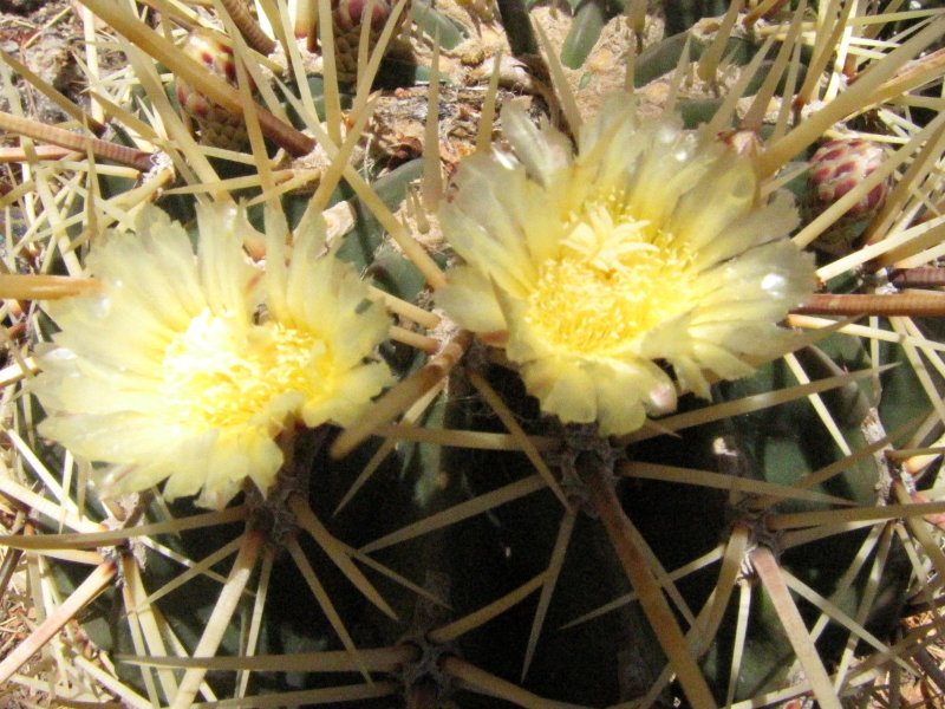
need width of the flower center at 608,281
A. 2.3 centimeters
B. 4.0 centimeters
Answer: A
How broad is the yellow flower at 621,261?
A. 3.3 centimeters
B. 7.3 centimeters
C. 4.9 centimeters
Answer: C
